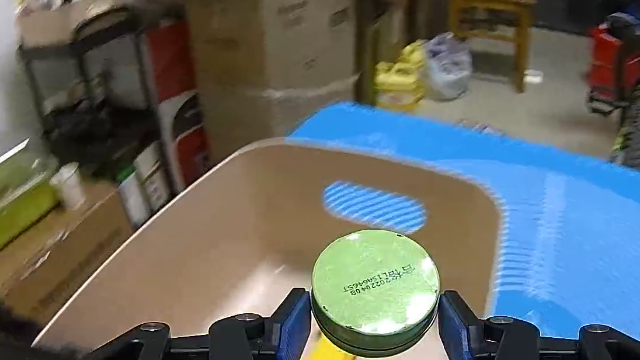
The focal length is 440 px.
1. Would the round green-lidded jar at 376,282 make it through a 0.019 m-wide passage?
no
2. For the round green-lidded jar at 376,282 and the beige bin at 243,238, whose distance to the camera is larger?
the beige bin
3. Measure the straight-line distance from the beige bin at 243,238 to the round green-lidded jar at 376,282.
9 in
